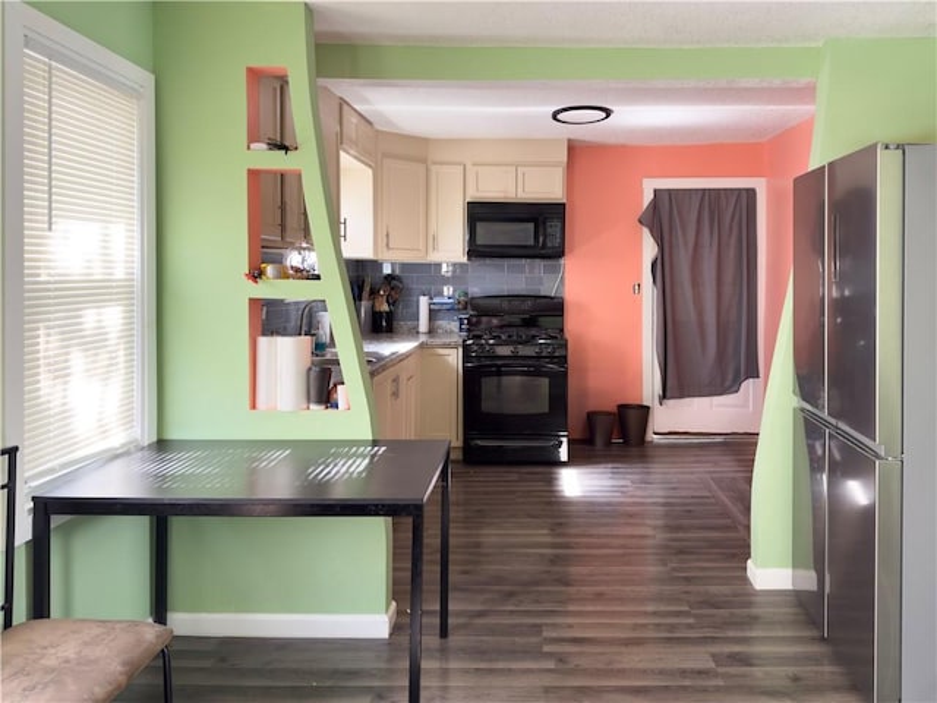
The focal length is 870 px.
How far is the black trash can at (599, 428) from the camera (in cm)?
655.9
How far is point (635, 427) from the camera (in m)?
6.58
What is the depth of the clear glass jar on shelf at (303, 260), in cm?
472.3
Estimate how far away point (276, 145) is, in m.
2.93
